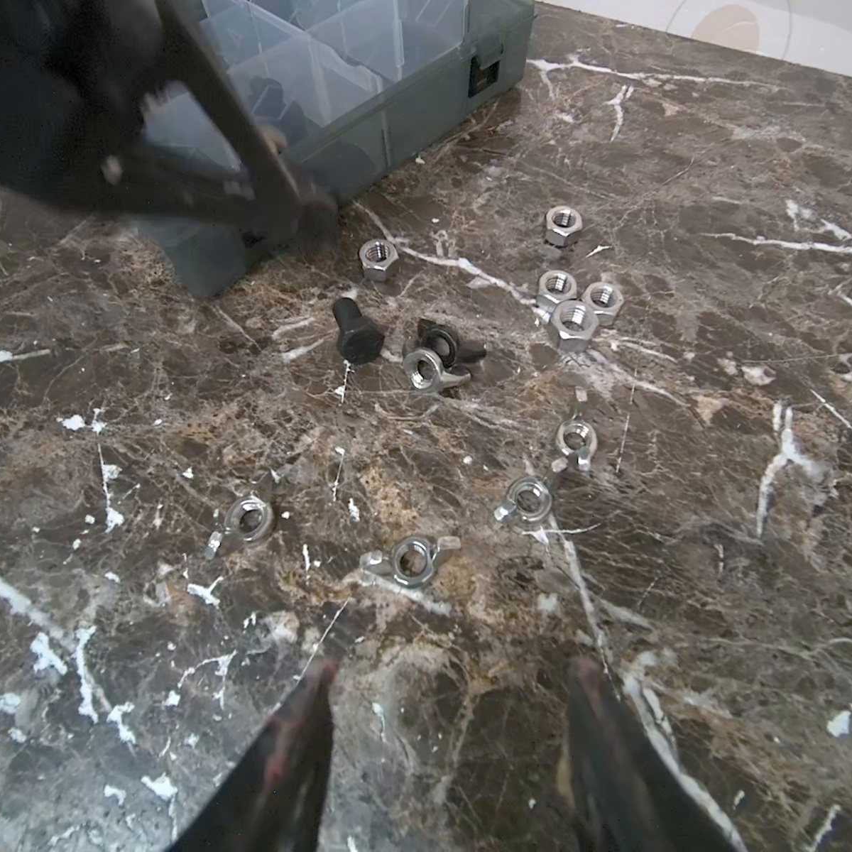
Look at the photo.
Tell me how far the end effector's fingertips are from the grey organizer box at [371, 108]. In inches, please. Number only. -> 11.2
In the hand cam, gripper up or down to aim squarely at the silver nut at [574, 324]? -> up
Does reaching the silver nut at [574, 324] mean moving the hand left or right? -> right
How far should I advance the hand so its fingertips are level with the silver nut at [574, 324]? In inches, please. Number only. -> 7.7
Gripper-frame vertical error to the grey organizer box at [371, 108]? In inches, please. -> up by 4.6
